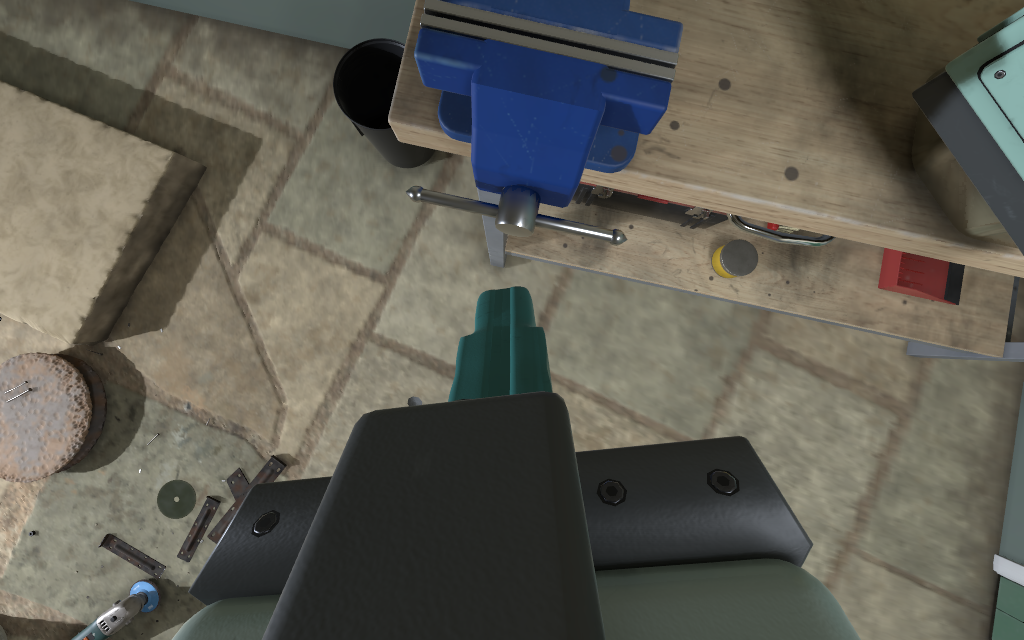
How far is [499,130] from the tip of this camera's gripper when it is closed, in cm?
14.0

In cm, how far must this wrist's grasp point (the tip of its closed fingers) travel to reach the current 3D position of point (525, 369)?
5.3

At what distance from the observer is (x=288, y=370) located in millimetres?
1211

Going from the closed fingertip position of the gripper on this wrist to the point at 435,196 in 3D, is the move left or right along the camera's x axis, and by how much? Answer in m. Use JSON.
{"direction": "left", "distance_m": 0.054}

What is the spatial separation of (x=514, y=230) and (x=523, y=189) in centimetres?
2.9

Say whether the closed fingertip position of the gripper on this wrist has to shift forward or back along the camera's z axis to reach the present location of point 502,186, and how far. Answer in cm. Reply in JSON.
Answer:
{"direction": "forward", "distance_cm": 13.0}

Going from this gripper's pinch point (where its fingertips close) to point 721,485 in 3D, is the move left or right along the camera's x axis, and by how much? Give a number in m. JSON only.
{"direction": "right", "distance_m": 0.035}

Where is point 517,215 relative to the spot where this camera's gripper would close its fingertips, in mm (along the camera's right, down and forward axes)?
(5, -72, 115)

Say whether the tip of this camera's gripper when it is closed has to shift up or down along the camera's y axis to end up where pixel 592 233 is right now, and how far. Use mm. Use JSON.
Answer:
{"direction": "up", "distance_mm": 62}

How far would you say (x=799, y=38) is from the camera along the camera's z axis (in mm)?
349

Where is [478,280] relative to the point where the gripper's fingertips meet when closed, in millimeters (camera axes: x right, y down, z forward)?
(-105, -124, 1078)

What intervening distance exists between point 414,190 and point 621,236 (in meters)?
0.154

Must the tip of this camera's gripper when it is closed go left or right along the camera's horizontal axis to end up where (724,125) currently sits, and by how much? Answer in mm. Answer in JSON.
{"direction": "right", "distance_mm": 188}

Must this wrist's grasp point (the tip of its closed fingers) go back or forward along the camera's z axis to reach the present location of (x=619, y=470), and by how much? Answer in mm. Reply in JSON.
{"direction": "back", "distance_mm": 91}

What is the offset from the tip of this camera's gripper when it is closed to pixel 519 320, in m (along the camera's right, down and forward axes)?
(0.004, 0.001, -0.029)

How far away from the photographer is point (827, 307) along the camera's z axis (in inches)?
39.50

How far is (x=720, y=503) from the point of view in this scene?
6.0 centimetres

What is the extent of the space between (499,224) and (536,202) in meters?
0.031

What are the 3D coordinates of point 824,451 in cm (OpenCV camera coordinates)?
(98.6, 41.5, 123.1)

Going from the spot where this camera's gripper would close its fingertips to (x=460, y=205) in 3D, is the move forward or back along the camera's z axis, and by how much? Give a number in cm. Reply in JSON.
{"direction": "forward", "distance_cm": 12.6}
